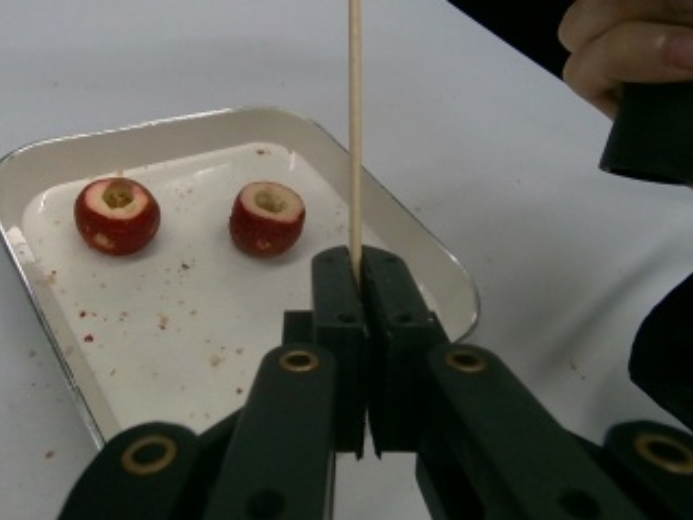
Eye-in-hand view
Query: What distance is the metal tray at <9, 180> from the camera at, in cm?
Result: 16.0 centimeters, roughly.
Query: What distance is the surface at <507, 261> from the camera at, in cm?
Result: 24.9 centimeters, roughly.
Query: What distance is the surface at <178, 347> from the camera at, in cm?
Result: 15.3 centimeters, roughly.
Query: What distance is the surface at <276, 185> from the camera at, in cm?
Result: 19.3 centimeters, roughly.
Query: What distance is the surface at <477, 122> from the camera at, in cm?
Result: 34.5 centimeters, roughly.
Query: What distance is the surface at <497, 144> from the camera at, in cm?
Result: 33.2 centimeters, roughly.
